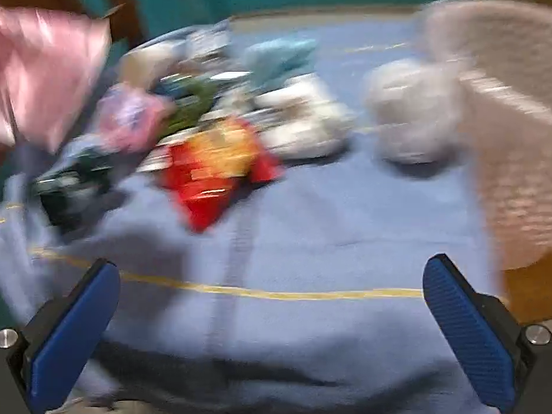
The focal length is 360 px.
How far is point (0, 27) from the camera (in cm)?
12.9
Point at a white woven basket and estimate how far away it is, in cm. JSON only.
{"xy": [550, 128], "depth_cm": 20.8}
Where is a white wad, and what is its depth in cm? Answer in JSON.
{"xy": [409, 116], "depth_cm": 22.8}
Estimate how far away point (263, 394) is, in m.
0.191
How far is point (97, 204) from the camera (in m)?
0.291
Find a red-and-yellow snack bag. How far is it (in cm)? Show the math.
Position in the image: (215, 164)
Edge pixels: (172, 196), (259, 138)
Span in the image = sqrt((259 - 172)^2 + (196 - 138)^2) = 105 px
Real span: about 7.7 cm
Depth = focal length * real span / span in the image = 360 * 7.7 / 105 = 26.4 cm
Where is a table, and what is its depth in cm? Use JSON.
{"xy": [309, 234], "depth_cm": 22.6}
